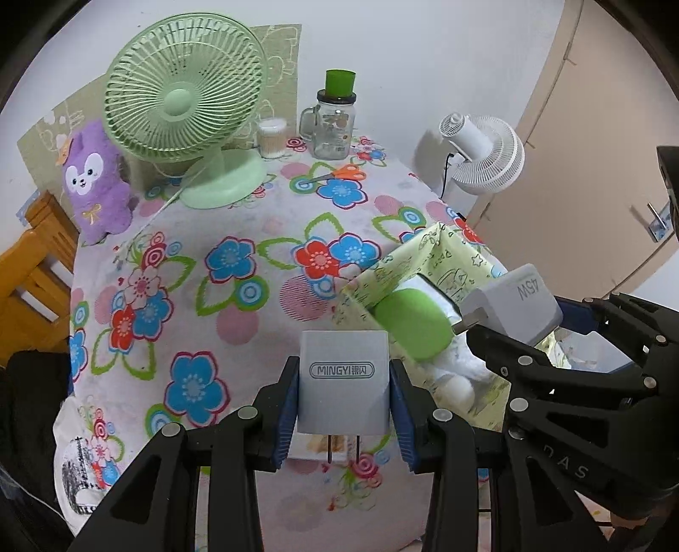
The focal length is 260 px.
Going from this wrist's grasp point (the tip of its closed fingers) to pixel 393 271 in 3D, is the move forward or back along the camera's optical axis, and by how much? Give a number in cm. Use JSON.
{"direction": "forward", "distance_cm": 12.6}

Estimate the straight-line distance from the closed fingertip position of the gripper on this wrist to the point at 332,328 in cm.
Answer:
17.7

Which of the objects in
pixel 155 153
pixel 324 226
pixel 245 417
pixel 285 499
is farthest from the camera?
pixel 324 226

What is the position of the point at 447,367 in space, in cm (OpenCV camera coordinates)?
(11.8, 8.0, 26.9)

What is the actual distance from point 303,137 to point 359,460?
0.613 m

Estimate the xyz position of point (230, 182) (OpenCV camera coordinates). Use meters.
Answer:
(-0.194, -0.198, 0.392)

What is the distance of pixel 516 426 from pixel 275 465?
0.256ft

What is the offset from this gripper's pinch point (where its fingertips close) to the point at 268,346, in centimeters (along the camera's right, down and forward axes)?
(-8.4, 2.2, 15.7)

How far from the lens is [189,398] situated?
0.244 meters

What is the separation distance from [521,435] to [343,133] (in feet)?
1.681

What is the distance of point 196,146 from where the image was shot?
0.260m

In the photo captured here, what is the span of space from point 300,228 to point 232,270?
0.119 meters

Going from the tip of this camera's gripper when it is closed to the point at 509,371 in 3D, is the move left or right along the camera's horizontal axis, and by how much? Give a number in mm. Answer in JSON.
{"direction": "right", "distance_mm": 75}

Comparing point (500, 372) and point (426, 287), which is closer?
point (500, 372)

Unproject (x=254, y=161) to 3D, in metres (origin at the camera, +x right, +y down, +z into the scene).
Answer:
(-0.165, -0.256, 0.427)

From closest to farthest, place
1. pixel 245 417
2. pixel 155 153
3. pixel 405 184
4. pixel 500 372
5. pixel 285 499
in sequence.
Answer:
pixel 245 417, pixel 500 372, pixel 285 499, pixel 155 153, pixel 405 184

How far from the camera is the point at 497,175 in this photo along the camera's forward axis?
59.6cm

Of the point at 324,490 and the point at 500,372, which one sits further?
the point at 324,490

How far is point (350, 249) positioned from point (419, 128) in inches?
24.47

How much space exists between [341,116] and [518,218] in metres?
1.146

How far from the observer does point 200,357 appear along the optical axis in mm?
270

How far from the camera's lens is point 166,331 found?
27.8 centimetres

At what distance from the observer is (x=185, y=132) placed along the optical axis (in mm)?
226

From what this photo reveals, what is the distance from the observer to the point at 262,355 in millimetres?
282

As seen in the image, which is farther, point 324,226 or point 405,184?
point 405,184

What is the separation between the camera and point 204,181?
38.5cm

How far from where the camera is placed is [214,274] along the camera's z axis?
32.5 cm
